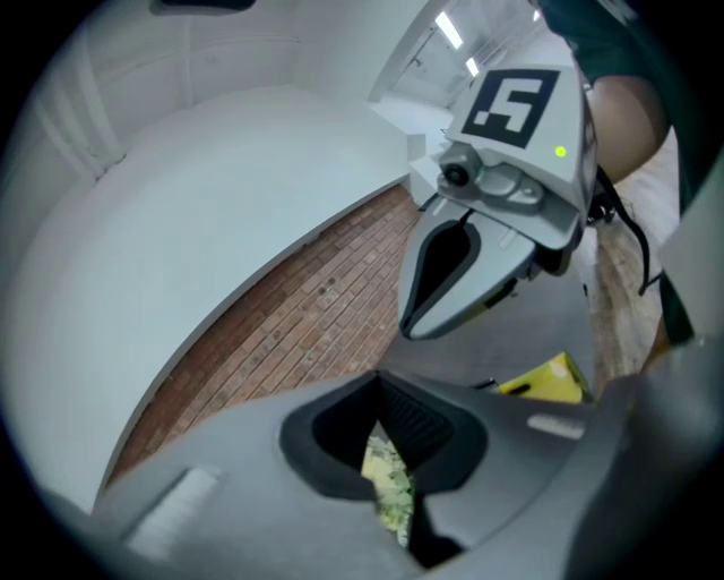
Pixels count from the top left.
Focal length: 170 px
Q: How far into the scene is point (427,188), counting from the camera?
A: Approx. 120.8 cm.
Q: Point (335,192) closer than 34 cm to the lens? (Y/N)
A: N.
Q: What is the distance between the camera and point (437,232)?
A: Approx. 12.8 cm.
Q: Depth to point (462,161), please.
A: Approx. 8.4 cm.
